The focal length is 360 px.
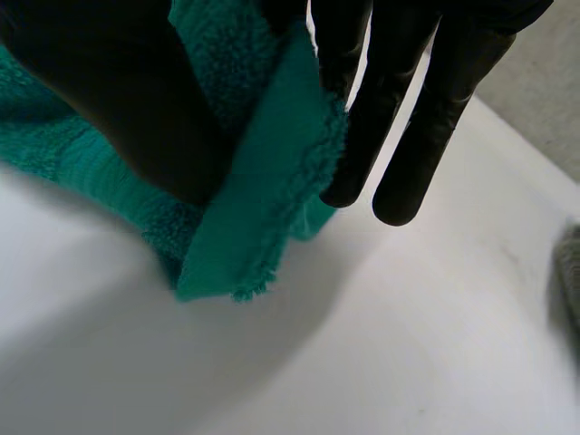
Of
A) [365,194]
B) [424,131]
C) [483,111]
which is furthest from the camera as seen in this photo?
[483,111]

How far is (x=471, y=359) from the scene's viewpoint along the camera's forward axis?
19.5 cm

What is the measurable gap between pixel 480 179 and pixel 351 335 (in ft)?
0.896

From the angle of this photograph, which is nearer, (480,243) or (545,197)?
(480,243)

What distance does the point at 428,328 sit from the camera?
19.5cm

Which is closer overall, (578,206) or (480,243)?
(480,243)

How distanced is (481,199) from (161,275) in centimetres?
30.3

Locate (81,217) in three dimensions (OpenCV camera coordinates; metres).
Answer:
(-0.082, 0.001, 0.142)

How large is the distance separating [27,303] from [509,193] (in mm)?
419

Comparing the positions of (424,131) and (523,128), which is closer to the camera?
(424,131)

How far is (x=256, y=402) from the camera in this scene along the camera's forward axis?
0.129m

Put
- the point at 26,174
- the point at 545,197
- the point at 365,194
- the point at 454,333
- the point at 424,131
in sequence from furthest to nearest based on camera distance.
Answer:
the point at 545,197
the point at 365,194
the point at 454,333
the point at 26,174
the point at 424,131

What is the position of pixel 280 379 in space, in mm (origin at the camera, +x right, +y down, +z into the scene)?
(-2, 64, 139)

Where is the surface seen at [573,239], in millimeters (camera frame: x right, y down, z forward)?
(265, 23, 327)

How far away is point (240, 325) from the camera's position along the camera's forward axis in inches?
5.71

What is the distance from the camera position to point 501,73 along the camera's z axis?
0.570 m

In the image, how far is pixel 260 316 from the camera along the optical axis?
0.152 meters

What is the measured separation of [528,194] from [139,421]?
448 millimetres

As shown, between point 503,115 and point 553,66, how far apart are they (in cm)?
9.1

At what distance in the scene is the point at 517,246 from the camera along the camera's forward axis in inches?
12.06

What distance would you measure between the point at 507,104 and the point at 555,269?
1.225ft

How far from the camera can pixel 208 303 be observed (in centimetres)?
14.5

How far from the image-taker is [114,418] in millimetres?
108
